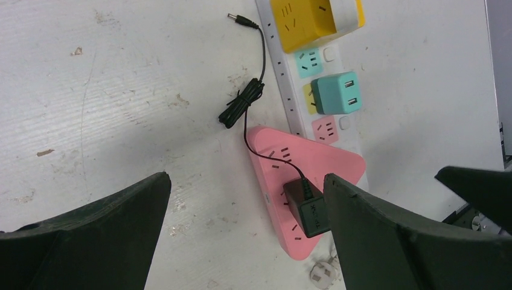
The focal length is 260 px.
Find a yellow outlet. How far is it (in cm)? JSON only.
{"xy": [306, 89], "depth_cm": 29.4}
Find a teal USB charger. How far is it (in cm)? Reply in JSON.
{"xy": [336, 93], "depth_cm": 26.4}
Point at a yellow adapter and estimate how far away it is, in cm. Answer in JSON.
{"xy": [313, 21], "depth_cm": 22.4}
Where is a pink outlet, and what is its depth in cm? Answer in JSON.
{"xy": [324, 125], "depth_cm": 30.9}
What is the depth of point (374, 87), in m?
0.38
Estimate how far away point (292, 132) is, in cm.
32.0
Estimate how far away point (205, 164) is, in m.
0.28
